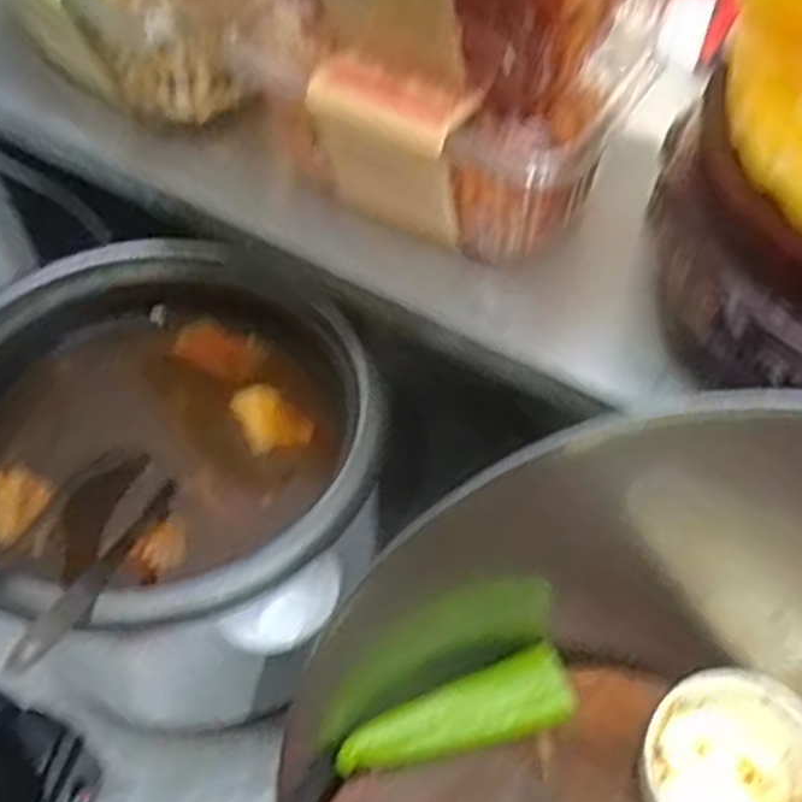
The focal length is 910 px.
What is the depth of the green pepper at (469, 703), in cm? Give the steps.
Endpoints: (339, 778), (568, 675)
Actual size ~ 15.8 cm
Size in pixels = sqrt((568 - 339)**2 + (778 - 675)**2) = 251 px
Distance = focal length * actual size / size in pixels = 910 * 15.8 / 251 = 57.3 cm
